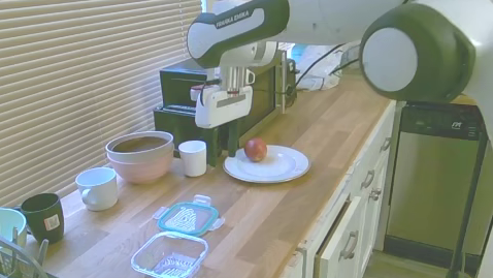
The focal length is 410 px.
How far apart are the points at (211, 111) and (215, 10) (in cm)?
20.1
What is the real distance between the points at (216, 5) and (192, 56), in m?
0.15
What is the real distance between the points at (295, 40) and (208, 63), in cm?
18.0
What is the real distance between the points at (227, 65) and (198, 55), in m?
0.06
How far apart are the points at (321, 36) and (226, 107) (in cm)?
33.6
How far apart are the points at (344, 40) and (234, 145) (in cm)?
44.4
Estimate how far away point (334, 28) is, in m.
0.56
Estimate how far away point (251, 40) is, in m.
0.64
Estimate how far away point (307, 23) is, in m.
0.58
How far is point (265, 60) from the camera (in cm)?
79.1
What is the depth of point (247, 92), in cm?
96.4
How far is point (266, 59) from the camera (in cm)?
79.0
